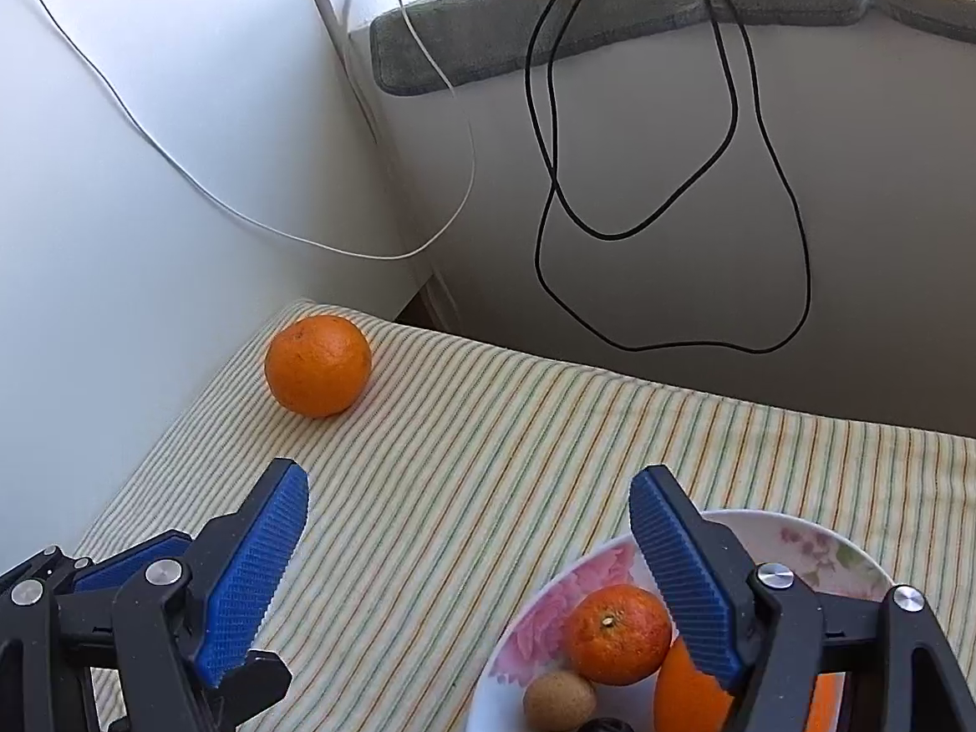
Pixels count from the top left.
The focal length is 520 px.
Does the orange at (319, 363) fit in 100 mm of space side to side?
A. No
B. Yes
B

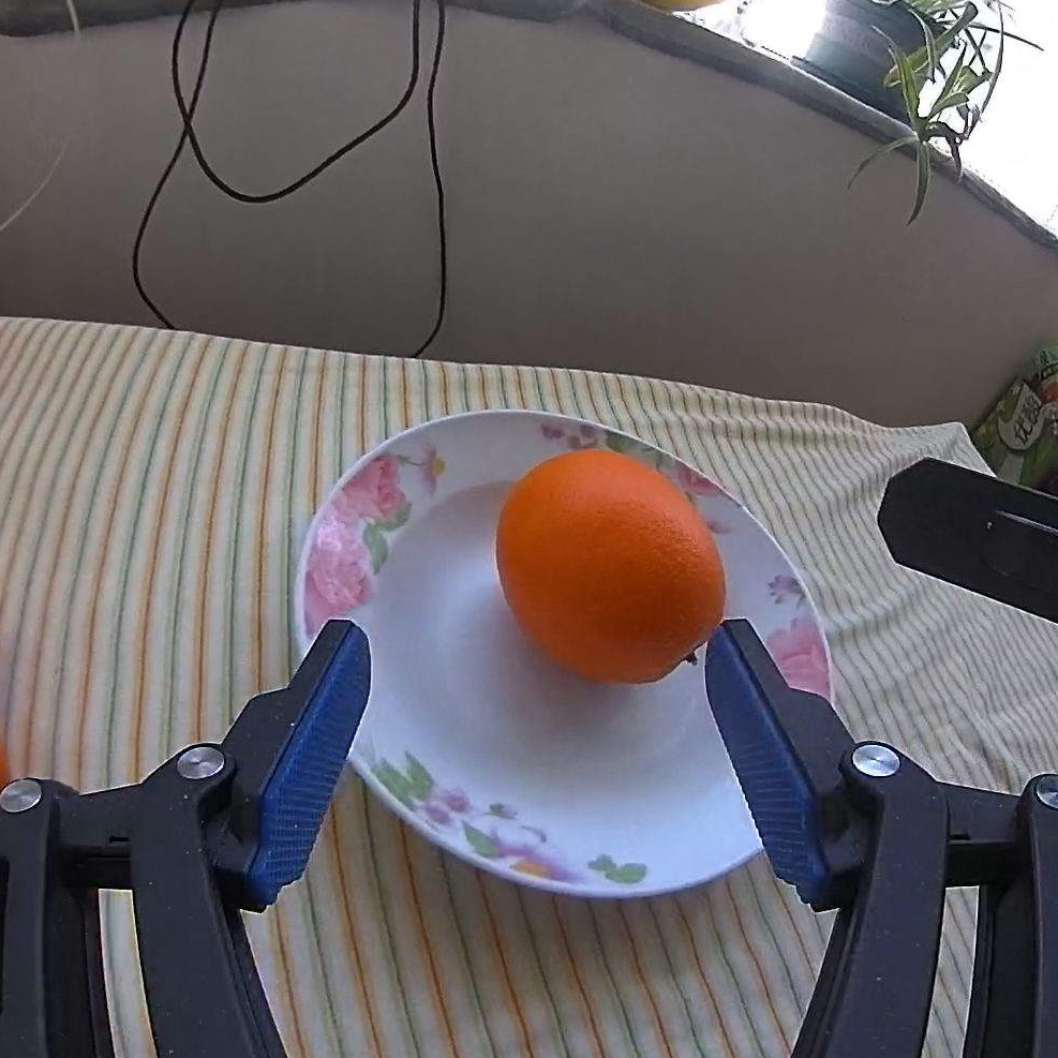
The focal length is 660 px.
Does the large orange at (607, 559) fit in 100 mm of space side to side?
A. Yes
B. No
A

